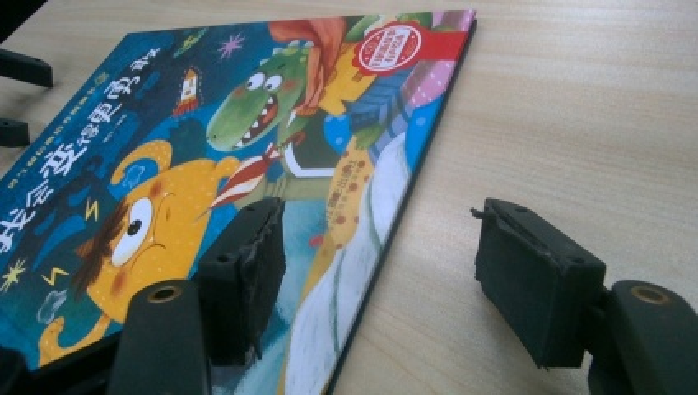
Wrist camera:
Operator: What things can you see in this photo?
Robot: I can see an illustrated children's book, a light wooden surface and black gripper fingers.
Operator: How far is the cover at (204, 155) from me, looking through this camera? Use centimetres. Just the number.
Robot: 19.6
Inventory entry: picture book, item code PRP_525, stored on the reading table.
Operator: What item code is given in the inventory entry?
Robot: PRP_525
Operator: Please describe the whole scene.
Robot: A colourful picture book lies on a pale wood-grain surface, its cover showing a green dinosaur-like character, a yellow-orange creature and white Chinese characters on dark blue. Black gripper fingers reach in from the bottom of the view, one over the book and the other over the bare surface. Part of another black object shows at the left edge.
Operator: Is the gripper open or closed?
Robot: The gripper is open, with a wide gap between its two fingers.
